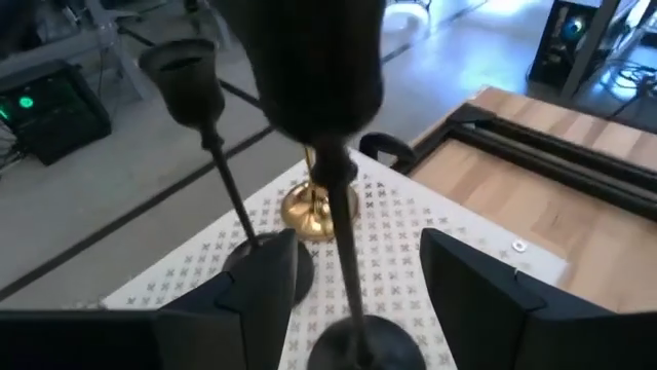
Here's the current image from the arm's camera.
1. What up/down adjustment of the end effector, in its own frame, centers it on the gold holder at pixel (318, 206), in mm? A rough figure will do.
down 53 millimeters
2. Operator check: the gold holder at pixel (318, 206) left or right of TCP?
left
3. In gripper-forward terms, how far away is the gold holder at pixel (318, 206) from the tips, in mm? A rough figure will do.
159 millimeters
